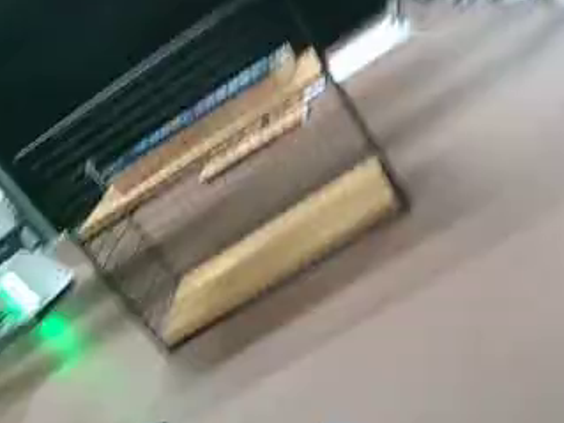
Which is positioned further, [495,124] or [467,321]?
[495,124]

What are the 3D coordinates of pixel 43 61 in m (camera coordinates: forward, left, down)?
(1.696, 0.590, -0.372)

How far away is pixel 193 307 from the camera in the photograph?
0.745m

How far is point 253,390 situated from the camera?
54.6 cm

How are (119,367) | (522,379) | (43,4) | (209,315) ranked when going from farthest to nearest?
(43,4) → (119,367) → (209,315) → (522,379)

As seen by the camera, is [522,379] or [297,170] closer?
[522,379]

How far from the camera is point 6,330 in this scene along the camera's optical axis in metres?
1.181

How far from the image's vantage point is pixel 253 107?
64.8cm

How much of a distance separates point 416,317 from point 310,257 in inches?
8.37

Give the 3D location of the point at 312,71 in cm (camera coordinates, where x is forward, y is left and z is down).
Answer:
(63.7, -2.8, -13.0)

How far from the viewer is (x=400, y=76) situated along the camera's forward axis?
113.9 centimetres

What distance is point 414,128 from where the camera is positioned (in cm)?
86.3

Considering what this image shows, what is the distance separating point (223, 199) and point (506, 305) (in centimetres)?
63.6

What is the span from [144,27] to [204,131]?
45.20 inches

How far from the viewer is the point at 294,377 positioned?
1.721 ft

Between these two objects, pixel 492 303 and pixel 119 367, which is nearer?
pixel 492 303

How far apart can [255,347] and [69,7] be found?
52.48 inches

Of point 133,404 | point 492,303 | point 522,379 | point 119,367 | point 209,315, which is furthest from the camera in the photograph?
point 119,367

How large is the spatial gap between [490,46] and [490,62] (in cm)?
7.9

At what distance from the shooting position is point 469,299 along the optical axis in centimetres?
47.3

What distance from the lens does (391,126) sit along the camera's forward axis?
934 mm

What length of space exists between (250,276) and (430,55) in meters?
0.606

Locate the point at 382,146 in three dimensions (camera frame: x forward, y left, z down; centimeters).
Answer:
(87.7, -12.9, -8.4)
